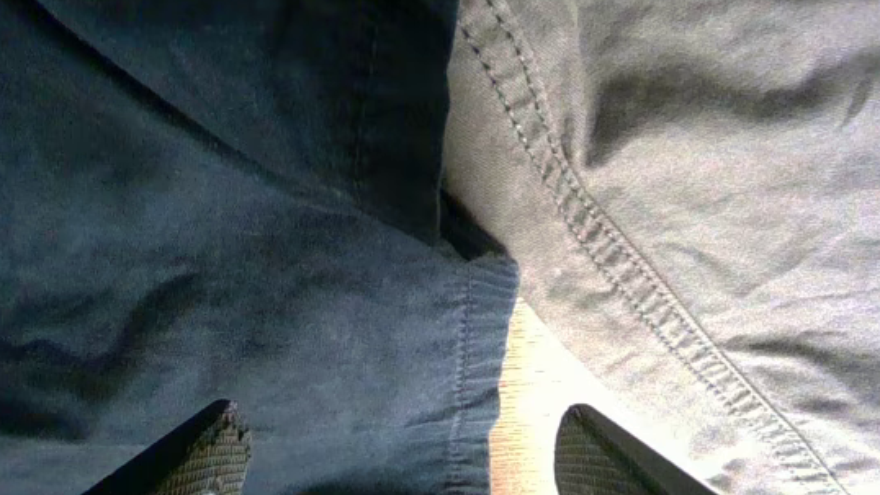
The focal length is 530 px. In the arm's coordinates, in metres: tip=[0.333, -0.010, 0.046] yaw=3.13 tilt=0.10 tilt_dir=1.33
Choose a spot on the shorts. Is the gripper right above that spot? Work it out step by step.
Shorts: at (126, 188)
Spot straight below the gripper: (404, 273)
Error right in the picture ≈ -0.068 m
Error up in the picture ≈ 0.021 m
Picture right, in the arm's axes = (cos(yaw), sin(yaw)) = (cos(3.13), sin(3.13)) = (-1.000, 0.012)
Picture up, in the arm's axes = (-sin(yaw), cos(yaw)) = (-0.012, -1.000)
Move = error right × picture right + error up × picture up = -0.068 × (-1.000, 0.012) + 0.021 × (-0.012, -1.000) = (0.068, -0.022) m
Goal = tip + move = (0.333, -0.010) + (0.068, -0.022) = (0.401, -0.032) m
Distance to move = √(0.068² + (-0.022)²) = 0.071 m
Lined up (within 0.02 m)? 0.071 ≥ 0.02, so no
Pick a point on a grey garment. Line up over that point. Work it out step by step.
Grey garment: at (699, 156)
Spot straight below the gripper: (404, 273)
Error right in the picture ≈ 0.062 m
Error up in the picture ≈ 0.037 m
Picture right, in the arm's axes = (cos(yaw), sin(yaw)) = (cos(3.13), sin(3.13)) = (-1.000, 0.012)
Picture up, in the arm's axes = (-sin(yaw), cos(yaw)) = (-0.012, -1.000)
Move = error right × picture right + error up × picture up = 0.062 × (-1.000, 0.012) + 0.037 × (-0.012, -1.000) = (-0.062, -0.036) m
Goal = tip + move = (0.333, -0.010) + (-0.062, -0.036) = (0.271, -0.046) m
Distance to move = √((-0.062)² + (-0.036)²) = 0.072 m
Lined up already (within 0.02 m)? 0.072 ≥ 0.02, so no
